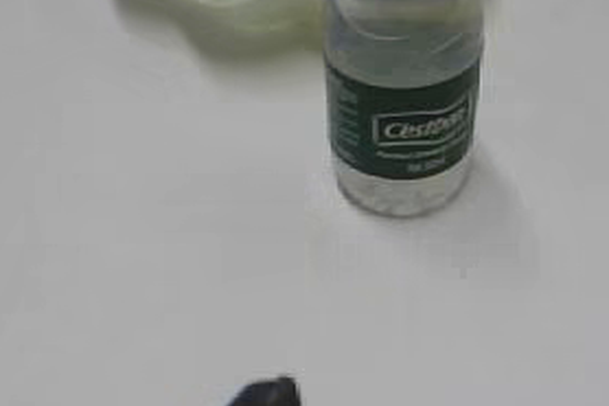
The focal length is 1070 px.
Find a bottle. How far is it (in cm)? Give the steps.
Location: (404, 42)
Opposite edges: (327, 10), (480, 10)
Size in the image = 480 - 327 = 153 px
Real size ≈ 5.6 cm
Distance from the camera = focal length * real size / size in the image = 1070 * 5.6 / 153 = 39.2 cm
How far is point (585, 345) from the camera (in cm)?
41.7
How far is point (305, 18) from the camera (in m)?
0.52
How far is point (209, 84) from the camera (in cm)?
50.8
